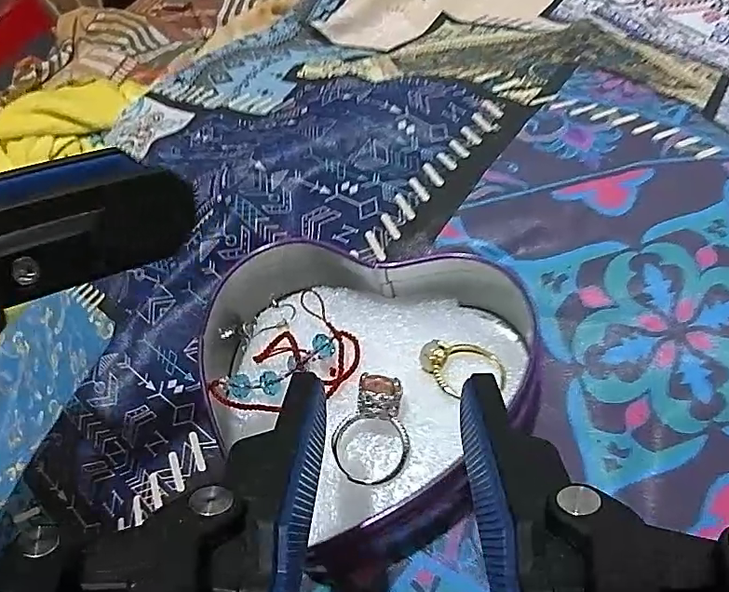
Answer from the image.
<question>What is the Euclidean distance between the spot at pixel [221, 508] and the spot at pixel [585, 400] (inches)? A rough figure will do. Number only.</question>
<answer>5</answer>
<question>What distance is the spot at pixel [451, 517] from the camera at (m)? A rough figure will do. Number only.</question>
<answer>0.16</answer>
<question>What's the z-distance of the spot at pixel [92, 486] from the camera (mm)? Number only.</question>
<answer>186</answer>
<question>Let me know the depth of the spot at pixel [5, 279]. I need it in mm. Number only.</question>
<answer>84</answer>
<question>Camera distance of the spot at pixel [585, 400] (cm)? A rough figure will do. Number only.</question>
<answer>17</answer>
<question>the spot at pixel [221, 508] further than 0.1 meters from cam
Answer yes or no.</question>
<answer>No</answer>
